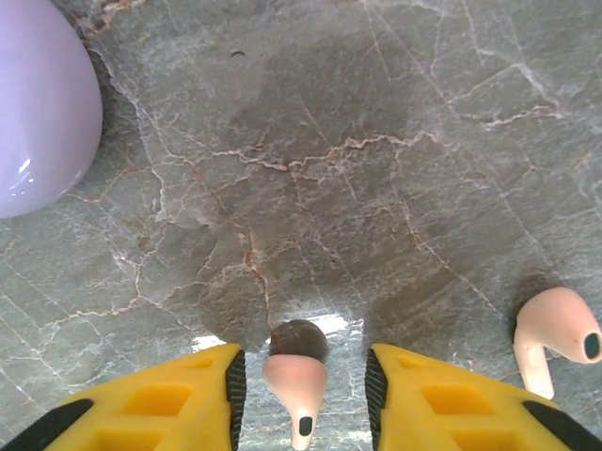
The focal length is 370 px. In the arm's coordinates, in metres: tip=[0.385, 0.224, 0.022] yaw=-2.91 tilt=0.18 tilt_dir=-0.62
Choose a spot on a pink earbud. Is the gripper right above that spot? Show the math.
Pink earbud: pixel (294, 376)
Spot straight below the gripper: (306, 360)
Error right in the image ≈ -0.002 m
Error up in the image ≈ -0.001 m
Image right, in the arm's axes = (cos(yaw), sin(yaw)) = (cos(-2.91), sin(-2.91)) = (-0.973, -0.230)
Image up, in the arm's axes = (-sin(yaw), cos(yaw)) = (0.230, -0.973)
Move = error right · image right + error up · image up = -0.002 · (-0.973, -0.230) + (-0.001) · (0.230, -0.973) = (0.002, 0.001) m
Goal = tip + move = (0.385, 0.224) + (0.002, 0.001) = (0.387, 0.225) m
Length of the move = √(0.002² + 0.001²) = 0.002 m
Lined up (within 0.02 m)? 0.002 < 0.02, so yes
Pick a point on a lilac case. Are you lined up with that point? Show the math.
Lilac case: pixel (38, 113)
Spot straight below the gripper: (306, 360)
Error right in the image ≈ -0.045 m
Error up in the image ≈ 0.061 m
Image right, in the arm's axes = (cos(yaw), sin(yaw)) = (cos(-2.91), sin(-2.91)) = (-0.973, -0.230)
Image up, in the arm's axes = (-sin(yaw), cos(yaw)) = (0.230, -0.973)
Move = error right · image right + error up · image up = -0.045 · (-0.973, -0.230) + 0.061 · (0.230, -0.973) = (0.058, -0.049) m
Goal = tip + move = (0.385, 0.224) + (0.058, -0.049) = (0.443, 0.175) m
Length of the move = √(0.058² + (-0.049)²) = 0.076 m
Lined up (within 0.02 m)? 0.076 ≥ 0.02, so no
